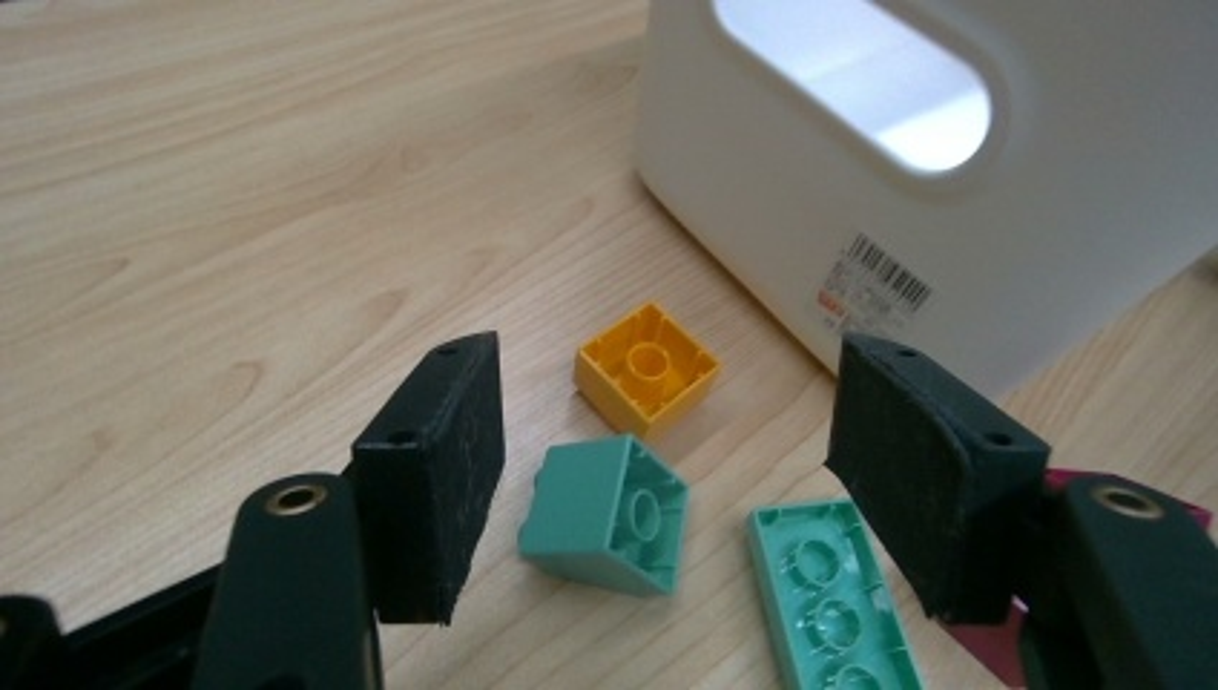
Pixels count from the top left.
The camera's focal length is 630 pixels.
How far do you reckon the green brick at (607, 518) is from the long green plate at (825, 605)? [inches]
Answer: Around 2.6in, point to point.
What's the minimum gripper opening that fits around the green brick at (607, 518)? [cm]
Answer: The green brick at (607, 518): about 4.2cm.
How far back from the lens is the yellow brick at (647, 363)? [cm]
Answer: That's 19.1cm.
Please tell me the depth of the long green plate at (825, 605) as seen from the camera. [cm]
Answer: Maybe 16.4cm.
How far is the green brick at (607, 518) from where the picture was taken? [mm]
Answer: Looks like 148mm.
